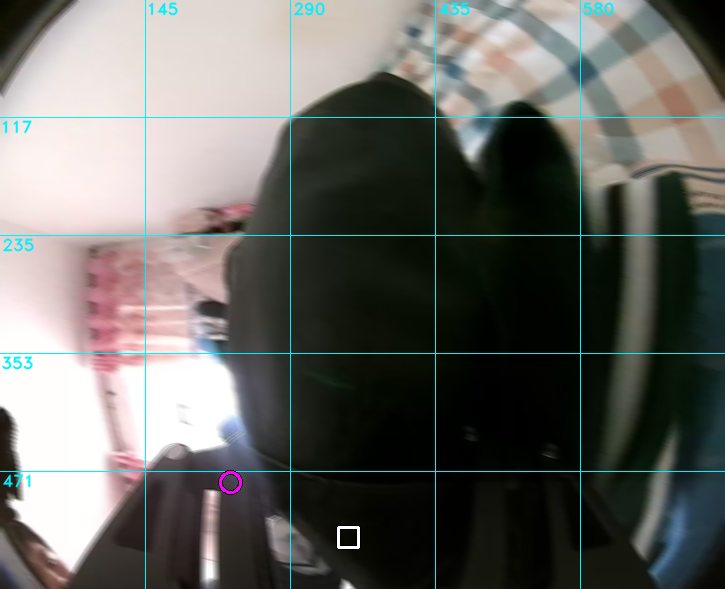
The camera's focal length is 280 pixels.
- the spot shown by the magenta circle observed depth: 6.5 centimetres
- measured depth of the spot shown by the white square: 6.5 centimetres
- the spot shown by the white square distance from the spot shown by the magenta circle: 3.9 centimetres
